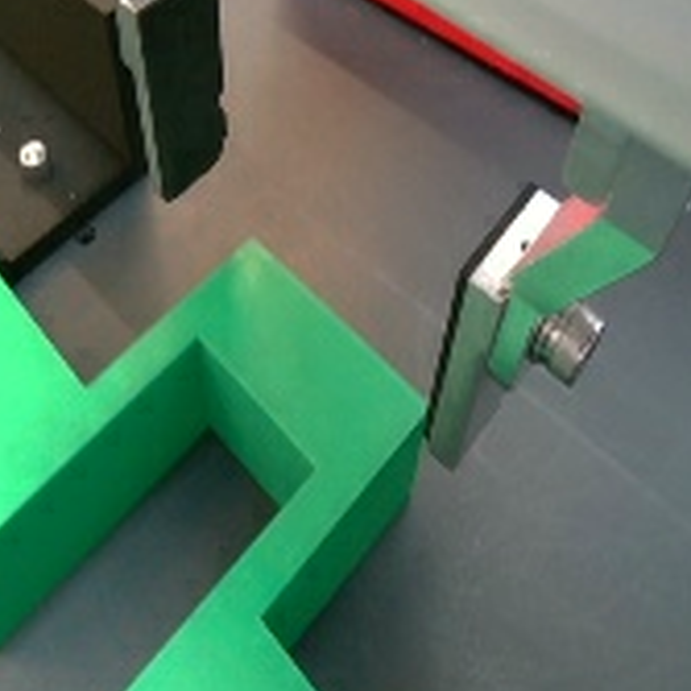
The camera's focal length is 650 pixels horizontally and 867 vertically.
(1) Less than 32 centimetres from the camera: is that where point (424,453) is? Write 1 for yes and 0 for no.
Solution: 1
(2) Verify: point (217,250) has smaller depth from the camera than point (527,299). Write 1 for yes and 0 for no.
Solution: 0
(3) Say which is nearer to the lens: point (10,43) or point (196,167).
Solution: point (196,167)
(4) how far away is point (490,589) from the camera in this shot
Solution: 16.3 centimetres
